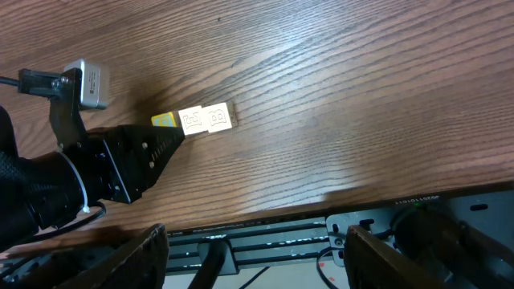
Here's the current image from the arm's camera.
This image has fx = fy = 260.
The remaining forward travel before the fingers are even with the block at pixel column 220, row 120 is 0.213m.
In the left-right direction, the block at pixel column 220, row 120 is displaced from the claw by 0.041m left.
